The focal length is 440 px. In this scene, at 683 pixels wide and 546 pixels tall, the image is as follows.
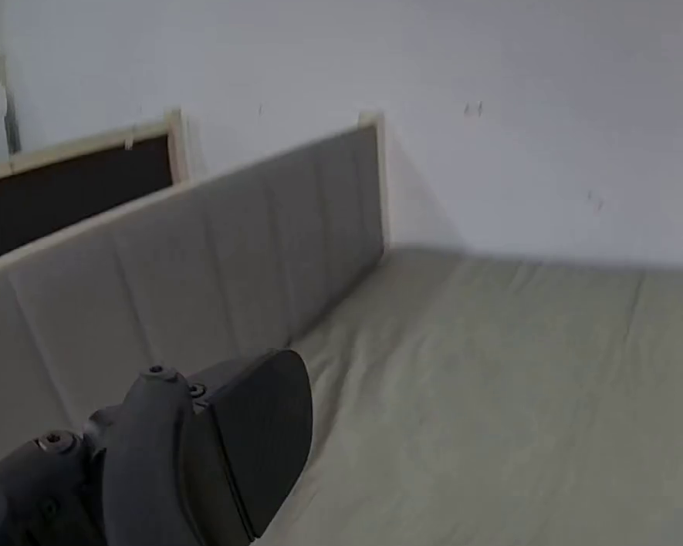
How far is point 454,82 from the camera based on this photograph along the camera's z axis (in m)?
1.02

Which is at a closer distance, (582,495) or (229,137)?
(582,495)

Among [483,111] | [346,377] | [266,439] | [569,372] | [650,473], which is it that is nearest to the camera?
[266,439]

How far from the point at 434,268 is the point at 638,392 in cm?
62.6

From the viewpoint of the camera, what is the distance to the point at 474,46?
0.95m

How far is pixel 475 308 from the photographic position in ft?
3.10

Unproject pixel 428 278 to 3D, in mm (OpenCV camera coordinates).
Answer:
(216, 16, 1096)

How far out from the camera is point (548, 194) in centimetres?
102.9

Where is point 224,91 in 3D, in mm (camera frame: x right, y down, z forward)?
(-438, -591, 1440)

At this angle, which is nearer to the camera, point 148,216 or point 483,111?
point 148,216

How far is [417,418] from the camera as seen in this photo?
69.0 cm

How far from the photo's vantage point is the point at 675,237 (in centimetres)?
89.9

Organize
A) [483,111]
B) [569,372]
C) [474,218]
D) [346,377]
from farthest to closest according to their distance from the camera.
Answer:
1. [474,218]
2. [483,111]
3. [346,377]
4. [569,372]

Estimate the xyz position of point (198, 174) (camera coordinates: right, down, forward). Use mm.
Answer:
(-568, -342, 1664)

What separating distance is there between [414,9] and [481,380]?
0.91 m

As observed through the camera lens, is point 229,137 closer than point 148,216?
No

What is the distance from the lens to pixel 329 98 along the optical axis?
123.7cm

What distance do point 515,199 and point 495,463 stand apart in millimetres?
737

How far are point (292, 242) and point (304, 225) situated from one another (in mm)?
48

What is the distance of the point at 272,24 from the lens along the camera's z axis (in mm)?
1234

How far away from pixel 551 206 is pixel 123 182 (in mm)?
1390

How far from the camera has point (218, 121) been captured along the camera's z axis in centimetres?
151.0

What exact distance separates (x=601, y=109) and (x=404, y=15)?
22.96 inches
